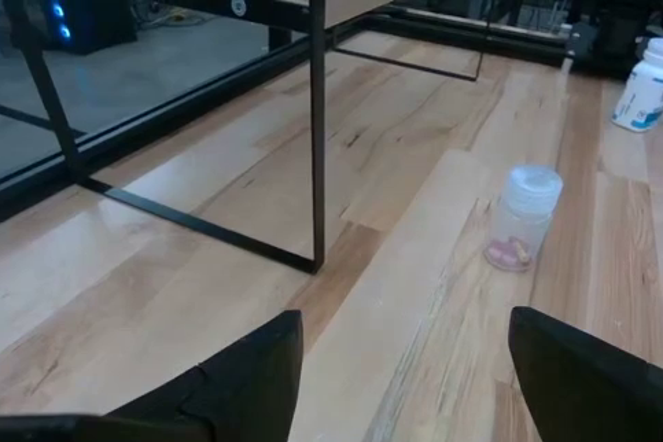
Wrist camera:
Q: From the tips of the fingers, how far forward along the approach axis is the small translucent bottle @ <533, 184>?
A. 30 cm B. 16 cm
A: B
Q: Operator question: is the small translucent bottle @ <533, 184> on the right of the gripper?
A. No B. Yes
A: B
